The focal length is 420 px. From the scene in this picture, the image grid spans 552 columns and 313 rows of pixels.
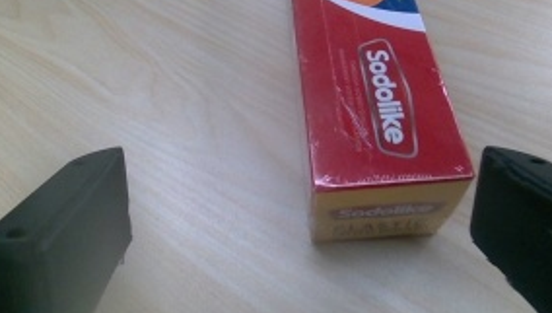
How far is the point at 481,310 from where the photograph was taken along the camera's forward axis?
0.528 ft

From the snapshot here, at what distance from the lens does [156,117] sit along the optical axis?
0.22 meters

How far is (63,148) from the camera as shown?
213 millimetres

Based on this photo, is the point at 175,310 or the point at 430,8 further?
the point at 430,8

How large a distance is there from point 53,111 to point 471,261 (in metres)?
0.22

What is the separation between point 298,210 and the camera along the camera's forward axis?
186mm

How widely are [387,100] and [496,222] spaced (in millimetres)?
69

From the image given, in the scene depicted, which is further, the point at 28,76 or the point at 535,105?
the point at 28,76

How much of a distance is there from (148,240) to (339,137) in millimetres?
97

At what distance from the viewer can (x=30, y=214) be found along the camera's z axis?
0.226ft

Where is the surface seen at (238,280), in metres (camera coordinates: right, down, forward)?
(-0.015, 0.050, 0.173)

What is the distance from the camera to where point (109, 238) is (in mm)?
86

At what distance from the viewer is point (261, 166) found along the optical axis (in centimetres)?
19.9

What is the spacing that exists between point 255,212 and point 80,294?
116mm

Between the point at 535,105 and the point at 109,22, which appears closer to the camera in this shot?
the point at 535,105

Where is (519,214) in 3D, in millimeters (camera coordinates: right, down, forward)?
(47, 11, 83)

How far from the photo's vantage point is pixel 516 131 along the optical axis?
19.8 cm

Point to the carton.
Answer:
(379, 131)
